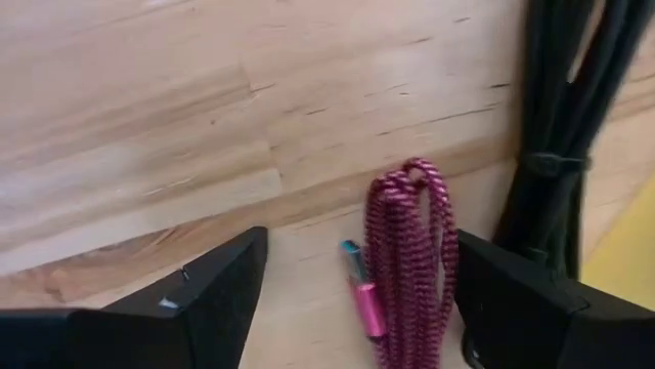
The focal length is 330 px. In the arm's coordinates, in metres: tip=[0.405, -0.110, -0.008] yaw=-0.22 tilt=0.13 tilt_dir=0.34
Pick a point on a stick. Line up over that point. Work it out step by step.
Stick: pixel (369, 309)
Going straight down, the gripper lands at: (359, 244)
Offset right in the picture: about 0.003 m
Offset up in the picture: about -0.022 m
Picture right, in the arm's axes = (cos(yaw), sin(yaw)) = (cos(-0.22), sin(-0.22)) = (0.976, -0.218)
Picture up, in the arm's axes = (-sin(yaw), cos(yaw)) = (0.218, 0.976)
Move = offset right * picture right + offset up * picture up = 0.003 * (0.976, -0.218) + (-0.022) * (0.218, 0.976) = (-0.002, -0.022) m
Target = tip + move = (0.405, -0.110) + (-0.002, -0.022) = (0.403, -0.132) m
Length of the move = sqrt((-0.002)^2 + (-0.022)^2) = 0.022 m
Lined up already (within 0.02 m)? 0.022 >= 0.02, so no
